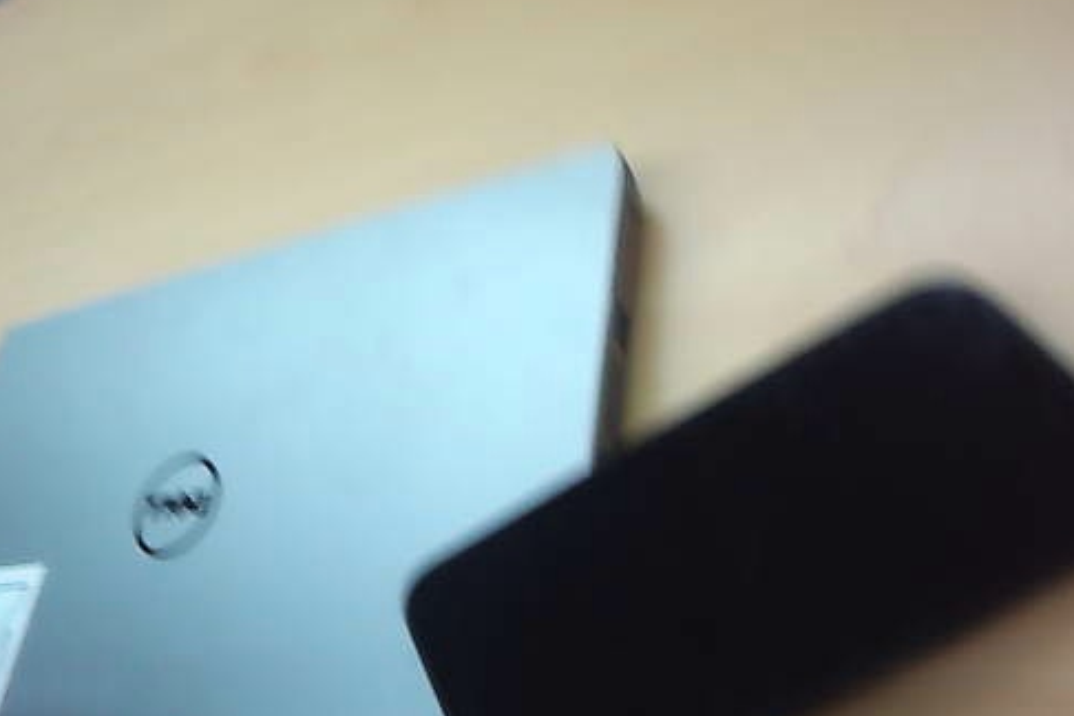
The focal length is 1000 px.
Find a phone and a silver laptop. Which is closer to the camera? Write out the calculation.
Phone: pixel (913, 471), depth ≈ 23.4 cm
Silver laptop: pixel (217, 462), depth ≈ 36.0 cm
Compare the depths: 23.4 < 36.0
Closer to the camera: phone
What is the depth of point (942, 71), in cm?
29.6
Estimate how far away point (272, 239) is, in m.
0.443
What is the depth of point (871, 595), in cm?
22.7
